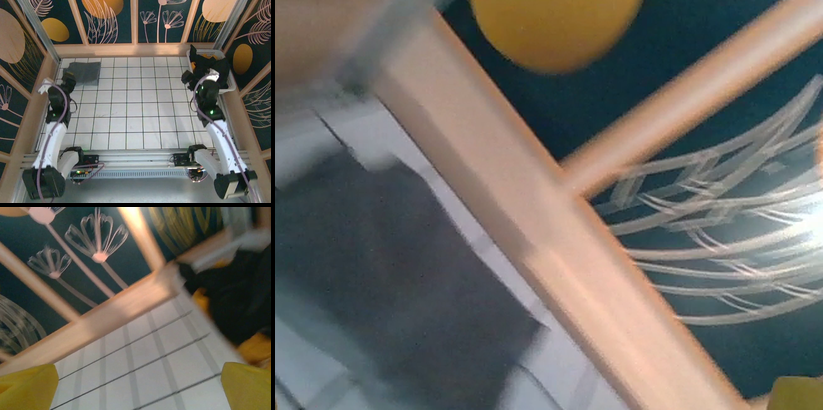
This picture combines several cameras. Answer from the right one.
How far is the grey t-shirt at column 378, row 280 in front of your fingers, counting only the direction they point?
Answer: Around 25.7 cm
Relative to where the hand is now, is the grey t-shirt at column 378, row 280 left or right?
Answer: Left
